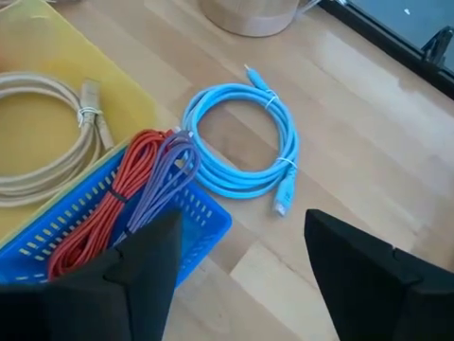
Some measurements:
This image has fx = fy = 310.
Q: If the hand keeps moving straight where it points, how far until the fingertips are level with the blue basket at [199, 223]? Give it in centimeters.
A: around 16.7 centimeters
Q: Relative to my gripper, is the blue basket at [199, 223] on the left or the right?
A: left
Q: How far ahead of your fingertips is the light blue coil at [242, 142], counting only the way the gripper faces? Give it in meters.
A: around 0.246 meters
